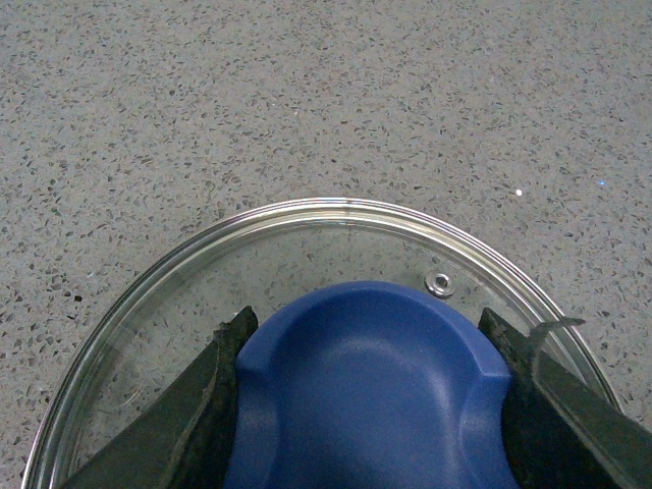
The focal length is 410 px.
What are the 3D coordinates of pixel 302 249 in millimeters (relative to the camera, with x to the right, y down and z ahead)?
(-9, -1, 148)

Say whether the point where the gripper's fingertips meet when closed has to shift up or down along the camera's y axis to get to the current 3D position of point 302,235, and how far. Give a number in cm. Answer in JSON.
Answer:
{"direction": "up", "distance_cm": 2.4}

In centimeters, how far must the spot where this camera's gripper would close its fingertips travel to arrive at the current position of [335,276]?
4.5

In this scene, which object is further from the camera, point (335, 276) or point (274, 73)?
point (274, 73)

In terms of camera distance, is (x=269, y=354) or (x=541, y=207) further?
(x=541, y=207)

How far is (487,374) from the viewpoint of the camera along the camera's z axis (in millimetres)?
77

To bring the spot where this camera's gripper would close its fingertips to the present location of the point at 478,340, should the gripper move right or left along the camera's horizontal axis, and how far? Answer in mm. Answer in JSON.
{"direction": "right", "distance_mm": 21}

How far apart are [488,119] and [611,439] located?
157mm

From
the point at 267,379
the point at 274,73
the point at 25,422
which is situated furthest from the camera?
the point at 274,73

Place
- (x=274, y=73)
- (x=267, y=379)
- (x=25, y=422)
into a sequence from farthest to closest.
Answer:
1. (x=274, y=73)
2. (x=25, y=422)
3. (x=267, y=379)

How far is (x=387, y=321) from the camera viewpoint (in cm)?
8.6

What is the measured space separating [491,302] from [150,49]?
0.19 metres

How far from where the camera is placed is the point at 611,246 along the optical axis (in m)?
0.16

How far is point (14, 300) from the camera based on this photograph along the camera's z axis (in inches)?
5.27

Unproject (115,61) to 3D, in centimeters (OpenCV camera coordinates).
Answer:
(-9.9, -8.9, 18.9)

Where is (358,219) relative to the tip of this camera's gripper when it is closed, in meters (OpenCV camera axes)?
(0.002, -0.030, 0.048)

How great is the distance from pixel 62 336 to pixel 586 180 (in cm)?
21.0

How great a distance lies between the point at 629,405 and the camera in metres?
0.13

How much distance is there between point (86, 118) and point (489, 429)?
187mm

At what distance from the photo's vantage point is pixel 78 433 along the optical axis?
11.4 cm

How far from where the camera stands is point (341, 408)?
81 mm

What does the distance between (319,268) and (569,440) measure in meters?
0.09

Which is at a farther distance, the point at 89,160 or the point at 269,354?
the point at 89,160

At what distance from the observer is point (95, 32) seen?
7.82 inches

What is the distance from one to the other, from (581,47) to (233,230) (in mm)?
213

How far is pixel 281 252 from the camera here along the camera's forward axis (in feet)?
0.48

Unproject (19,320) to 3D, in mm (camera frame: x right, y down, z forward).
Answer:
(-99, 22, 131)
